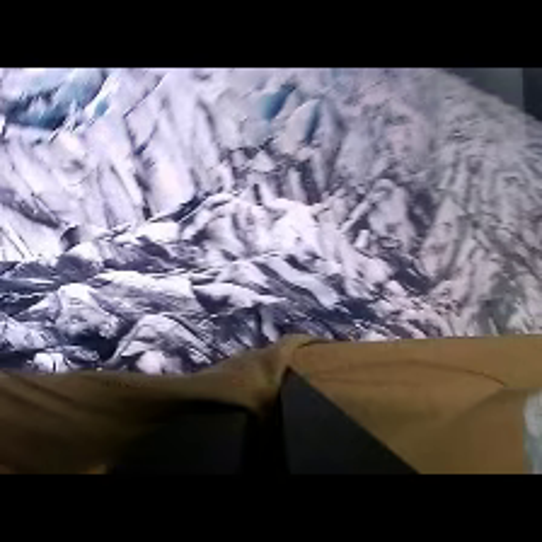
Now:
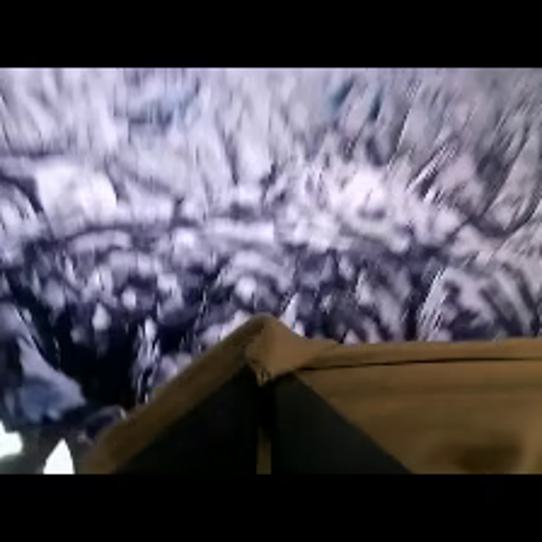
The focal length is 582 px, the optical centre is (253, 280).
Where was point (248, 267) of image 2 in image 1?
[156, 333]
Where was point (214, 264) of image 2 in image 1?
[113, 327]
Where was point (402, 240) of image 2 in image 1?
[331, 294]
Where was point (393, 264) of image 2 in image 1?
[319, 325]
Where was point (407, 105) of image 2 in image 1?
[346, 127]
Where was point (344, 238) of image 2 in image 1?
[271, 291]
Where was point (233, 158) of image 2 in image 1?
[145, 178]
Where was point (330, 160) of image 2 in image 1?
[259, 192]
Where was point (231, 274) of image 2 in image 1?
[135, 343]
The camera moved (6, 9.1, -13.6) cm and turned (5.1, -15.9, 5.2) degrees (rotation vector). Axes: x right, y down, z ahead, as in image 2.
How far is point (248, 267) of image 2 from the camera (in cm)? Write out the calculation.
Match in image 1: (156, 333)
Lens distortion: small
Without the rotation = (156, 333) rotated by (-5.1, 15.9, -5.2) degrees = (326, 387)
Shift in y = 387 - 267 = 120 px
Pixels from centre = 387 - 280 = 107 px
Depth = (focal length * move down - pixels from centre * move ahead) / shift = (582 * 9.1 - 107 * (-13.6)) / 120 = (5296.2 - (-1455.2)) / 120 = 6751.4 / 120 = 56.3 cm
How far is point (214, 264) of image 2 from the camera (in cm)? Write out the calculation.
Match in image 1: (113, 327)
Lens distortion: small
Without the rotation = (113, 327) rotated by (-5.1, 15.9, -5.2) degrees = (283, 383)
Shift in y = 383 - 264 = 119 px
Pixels from centre = 383 - 280 = 103 px
Depth = (focal length * move down - pixels from centre * move ahead) / shift = (582 * 9.1 - 103 * (-13.6)) / 119 = (5296.2 - (-1400.8)) / 119 = 6697 / 119 = 56.3 cm
